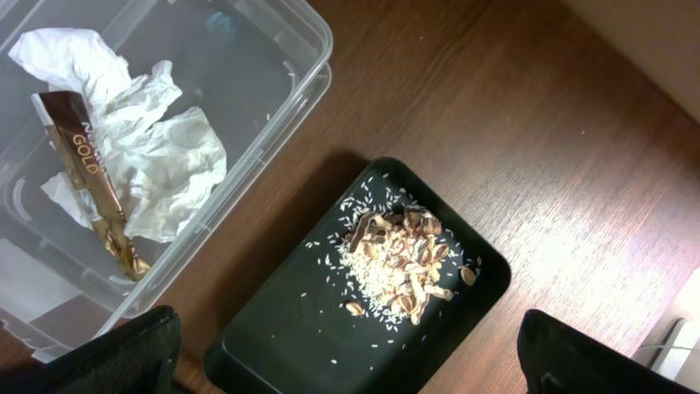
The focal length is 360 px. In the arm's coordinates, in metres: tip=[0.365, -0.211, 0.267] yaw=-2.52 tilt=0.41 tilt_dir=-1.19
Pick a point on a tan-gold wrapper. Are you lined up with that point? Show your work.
Tan-gold wrapper: pixel (61, 109)
Going straight down, the gripper lands at: (321, 222)
Error right in the image ≈ -0.207 m
Error up in the image ≈ 0.095 m
Image right, in the arm's axes = (cos(yaw), sin(yaw)) = (cos(-2.52), sin(-2.52)) = (-0.813, -0.582)
Image up, in the arm's axes = (-sin(yaw), cos(yaw)) = (0.582, -0.813)
Move = error right × image right + error up × image up = -0.207 × (-0.813, -0.582) + 0.095 × (0.582, -0.813) = (0.224, 0.043) m
Target = tip + move = (0.365, -0.211) + (0.224, 0.043) = (0.589, -0.168) m
Length of the move = √(0.224² + 0.043²) = 0.228 m
Lined up (within 0.02 m)? 0.228 ≥ 0.02, so no
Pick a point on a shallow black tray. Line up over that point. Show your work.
Shallow black tray: pixel (280, 343)
Going straight down, the gripper lands at: (321, 222)
Error right in the image ≈ -0.041 m
Error up in the image ≈ -0.127 m
Image right, in the arm's axes = (cos(yaw), sin(yaw)) = (cos(-2.52), sin(-2.52)) = (-0.813, -0.582)
Image up, in the arm's axes = (-sin(yaw), cos(yaw)) = (0.582, -0.813)
Move = error right × image right + error up × image up = -0.041 × (-0.813, -0.582) + (-0.127) × (0.582, -0.813) = (-0.041, 0.127) m
Target = tip + move = (0.365, -0.211) + (-0.041, 0.127) = (0.324, -0.084) m
Length of the move = √((-0.041)² + 0.127²) = 0.133 m
Lined up already (within 0.02 m)? 0.133 ≥ 0.02, so no
